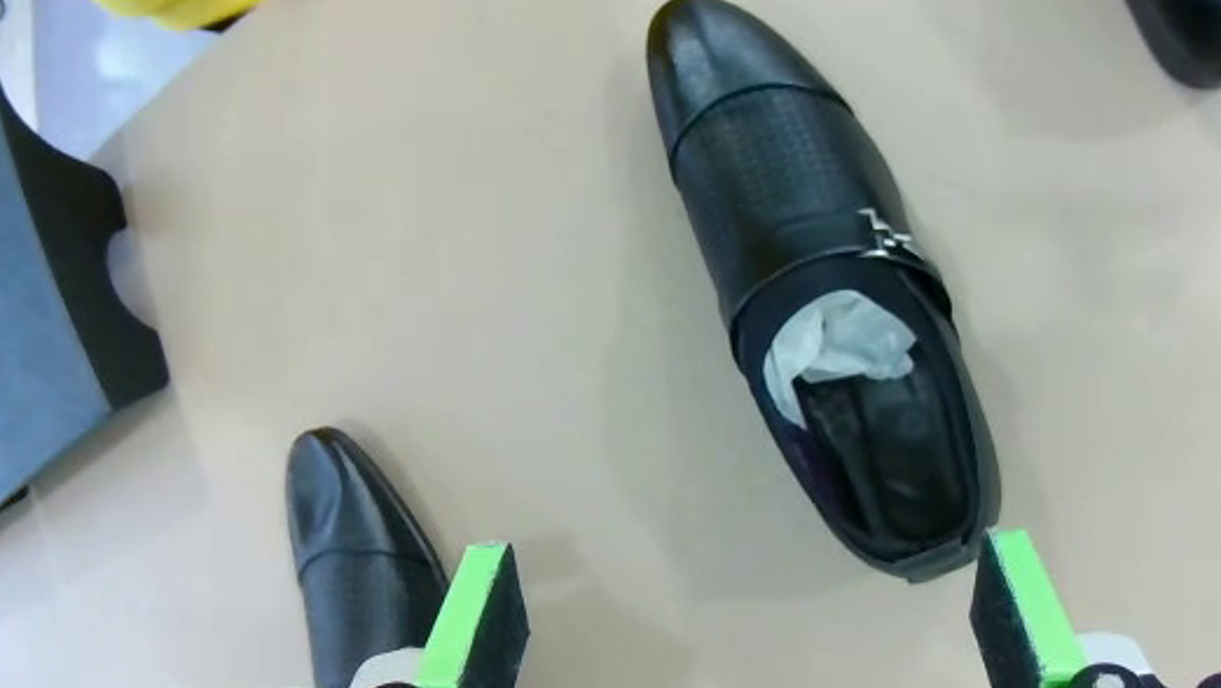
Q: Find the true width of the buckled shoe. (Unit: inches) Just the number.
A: 3.1
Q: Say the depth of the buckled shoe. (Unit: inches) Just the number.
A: 12.8
